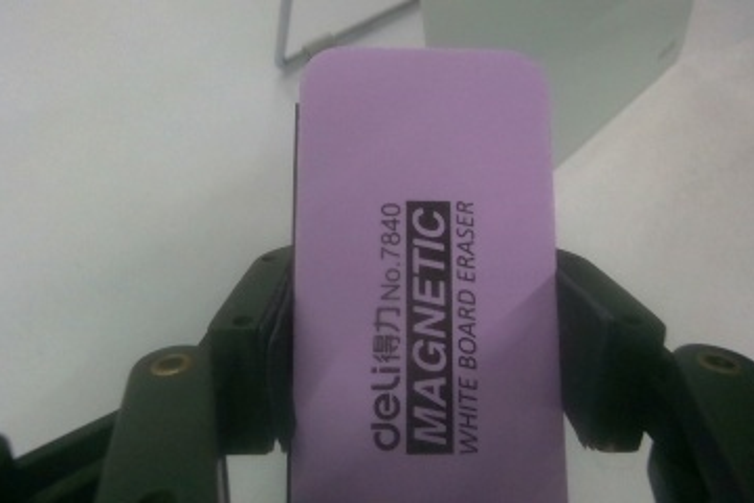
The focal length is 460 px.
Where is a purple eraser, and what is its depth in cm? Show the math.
Pixel: (426, 392)
Endpoints: (296, 276), (553, 276)
Apparent size = 553 - 296 = 257 px
Real size: about 4.9 cm
Distance from the camera = focal length * real size / apparent size = 460 * 4.9 / 257 = 8.8 cm
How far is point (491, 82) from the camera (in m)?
0.089
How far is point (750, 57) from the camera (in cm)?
27.8
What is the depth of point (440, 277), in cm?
8.5
